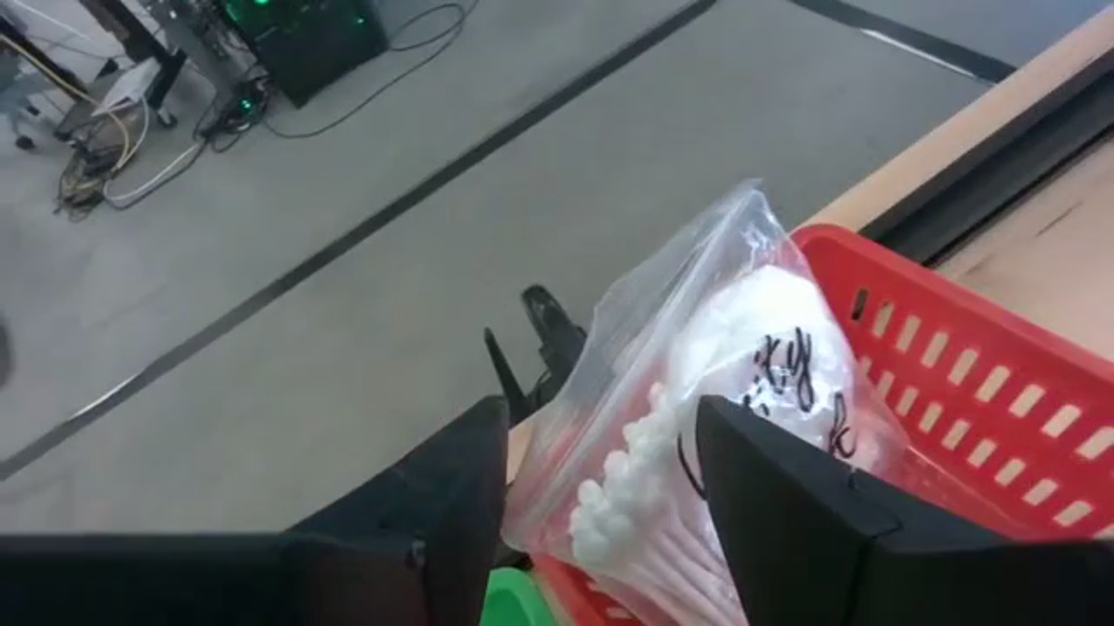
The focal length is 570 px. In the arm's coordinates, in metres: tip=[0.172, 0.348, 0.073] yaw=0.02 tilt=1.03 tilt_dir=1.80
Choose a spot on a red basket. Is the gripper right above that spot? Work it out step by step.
Red basket: pixel (996, 392)
Going straight down, the gripper lands at: (612, 416)
Offset right in the picture: about 0.082 m
Offset up in the picture: about 0.014 m
Picture right, in the arm's axes = (cos(yaw), sin(yaw)) = (cos(0.02), sin(0.02)) = (1.000, 0.020)
Picture up, in the arm's axes = (-sin(yaw), cos(yaw)) = (-0.020, 1.000)
Move = offset right * picture right + offset up * picture up = 0.082 * (1.000, 0.020) + 0.014 * (-0.020, 1.000) = (0.082, 0.016) m
New position = tip + move = (0.172, 0.348) + (0.082, 0.016) = (0.254, 0.364) m
Length of the move = sqrt(0.082^2 + 0.016^2) = 0.084 m
Lined up (within 0.02 m)? 0.084 >= 0.02, so no
